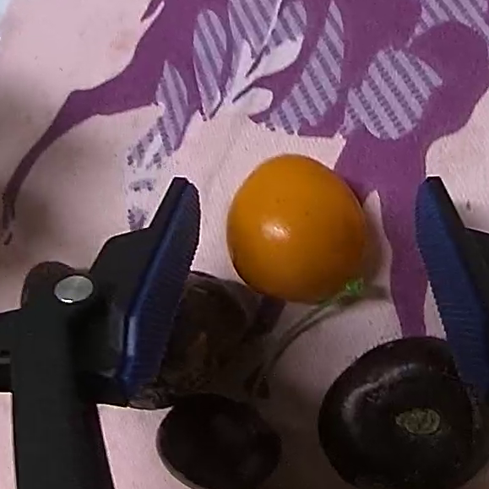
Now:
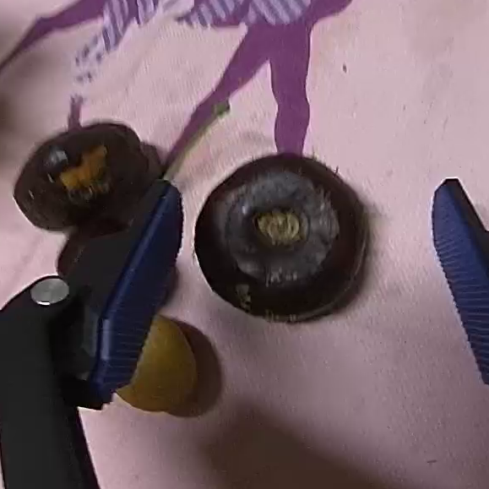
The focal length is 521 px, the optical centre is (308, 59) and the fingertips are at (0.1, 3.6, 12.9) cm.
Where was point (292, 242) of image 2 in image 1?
[431, 435]
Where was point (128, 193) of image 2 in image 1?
[230, 360]
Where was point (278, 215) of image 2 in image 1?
[417, 411]
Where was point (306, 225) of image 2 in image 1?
[446, 419]
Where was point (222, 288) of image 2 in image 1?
[351, 475]
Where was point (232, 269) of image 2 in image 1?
[363, 457]
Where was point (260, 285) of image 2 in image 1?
[394, 475]
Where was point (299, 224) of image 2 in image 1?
[439, 419]
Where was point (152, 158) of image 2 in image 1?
[244, 305]
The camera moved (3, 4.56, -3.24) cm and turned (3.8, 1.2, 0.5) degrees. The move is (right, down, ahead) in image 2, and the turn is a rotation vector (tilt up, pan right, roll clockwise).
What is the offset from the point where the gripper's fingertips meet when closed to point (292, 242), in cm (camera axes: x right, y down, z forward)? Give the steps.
In image 1: (431, 435)
Lens distortion: too large to triangulate
Estimated depth ≈ 11.6 cm
Right of the camera ≈ -0.4 cm
Down from the camera ≈ 4.3 cm
Offset = (right, down, depth) - fingertips = (-0.4, 4.3, 11.6) - (0.1, 3.6, 12.9) = (-0.5, 0.7, -1.3) cm
Would closing now pinch that exact spot? yes
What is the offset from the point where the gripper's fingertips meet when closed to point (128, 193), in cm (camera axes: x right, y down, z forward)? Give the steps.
In image 1: (230, 360)
Lens distortion: too large to triangulate
Estimated depth ≈ 13.4 cm
Right of the camera ≈ -5.0 cm
Down from the camera ≈ 3.7 cm
Offset = (right, down, depth) - fingertips = (-5.0, 3.7, 13.4) - (0.1, 3.6, 12.9) = (-5.1, 0.1, 0.5) cm
Would closing now pinch that exact spot? no
